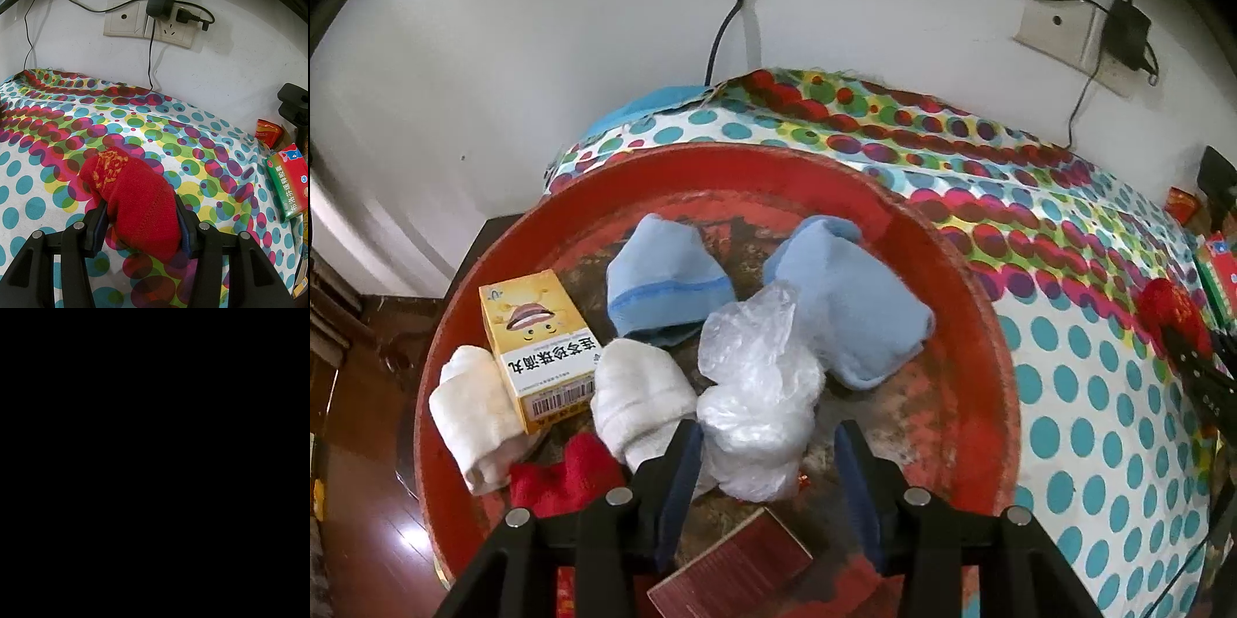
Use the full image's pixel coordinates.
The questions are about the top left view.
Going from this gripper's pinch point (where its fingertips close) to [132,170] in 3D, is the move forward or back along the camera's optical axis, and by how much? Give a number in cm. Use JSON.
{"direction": "back", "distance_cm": 3.0}

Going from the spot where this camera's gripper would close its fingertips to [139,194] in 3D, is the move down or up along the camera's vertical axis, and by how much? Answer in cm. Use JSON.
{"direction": "up", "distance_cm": 1.7}

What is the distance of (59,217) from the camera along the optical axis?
0.100m

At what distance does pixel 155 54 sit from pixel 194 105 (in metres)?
0.128

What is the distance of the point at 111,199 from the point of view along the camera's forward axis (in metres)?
0.086

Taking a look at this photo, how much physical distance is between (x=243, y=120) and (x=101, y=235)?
0.322 meters

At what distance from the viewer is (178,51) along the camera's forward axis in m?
0.214

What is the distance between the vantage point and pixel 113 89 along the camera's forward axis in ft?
0.859

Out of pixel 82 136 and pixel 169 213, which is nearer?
pixel 169 213

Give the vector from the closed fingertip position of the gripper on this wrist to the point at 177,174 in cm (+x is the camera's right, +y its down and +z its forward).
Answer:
(3.7, -2.0, 3.5)

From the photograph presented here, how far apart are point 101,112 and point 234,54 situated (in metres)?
0.257

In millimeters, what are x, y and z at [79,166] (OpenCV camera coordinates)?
(-79, 13, 140)

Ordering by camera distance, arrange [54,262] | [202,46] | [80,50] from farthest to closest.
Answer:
[80,50], [202,46], [54,262]

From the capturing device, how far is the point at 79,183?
0.421ft

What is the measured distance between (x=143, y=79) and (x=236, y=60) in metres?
0.188

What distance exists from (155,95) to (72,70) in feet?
0.717

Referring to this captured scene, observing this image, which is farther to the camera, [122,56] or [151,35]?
[122,56]

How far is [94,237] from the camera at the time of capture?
6.4 centimetres

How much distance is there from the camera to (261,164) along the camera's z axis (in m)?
0.215

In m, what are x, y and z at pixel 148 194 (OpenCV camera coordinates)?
(-0.003, 0.025, 0.089)

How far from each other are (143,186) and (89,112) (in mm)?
175

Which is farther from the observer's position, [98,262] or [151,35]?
[151,35]

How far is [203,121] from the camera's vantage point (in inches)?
10.03

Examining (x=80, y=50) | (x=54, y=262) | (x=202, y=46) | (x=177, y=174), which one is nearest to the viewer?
(x=54, y=262)

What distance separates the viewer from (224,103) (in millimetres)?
259

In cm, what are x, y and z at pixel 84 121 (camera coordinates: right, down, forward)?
(-10.0, -4.9, 19.1)

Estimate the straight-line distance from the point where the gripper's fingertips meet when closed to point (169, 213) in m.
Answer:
0.046
